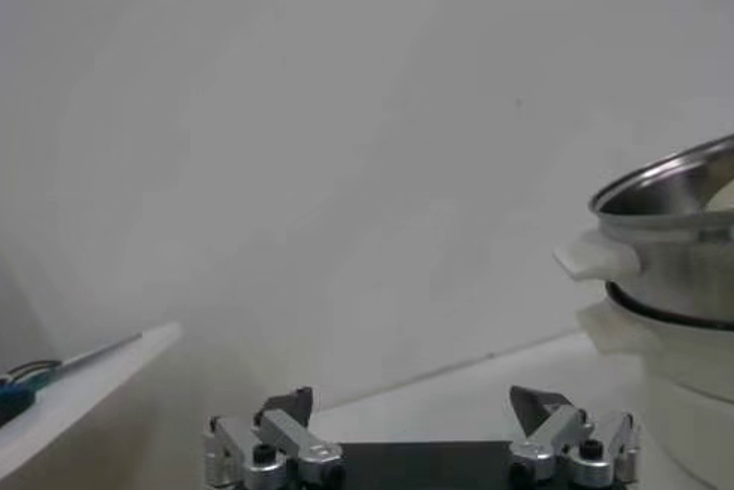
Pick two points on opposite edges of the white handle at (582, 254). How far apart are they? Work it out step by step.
Real span ≈ 6.0 cm
Edges: (554, 256), (635, 253)
Span in pixels = √((635 − 554)² + (256 − 253)²) = 81 px
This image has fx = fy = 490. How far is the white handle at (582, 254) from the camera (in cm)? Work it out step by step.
Distance = focal length × real span ÷ span in pixels = 490 × 6.0 ÷ 81 = 36.3 cm
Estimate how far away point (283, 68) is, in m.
0.632
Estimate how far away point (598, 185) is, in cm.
65.2
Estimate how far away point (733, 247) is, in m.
0.265
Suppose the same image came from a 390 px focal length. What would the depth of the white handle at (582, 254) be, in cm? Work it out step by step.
Distance = focal length × real span ÷ span in pixels = 390 × 6.0 ÷ 81 = 28.9 cm
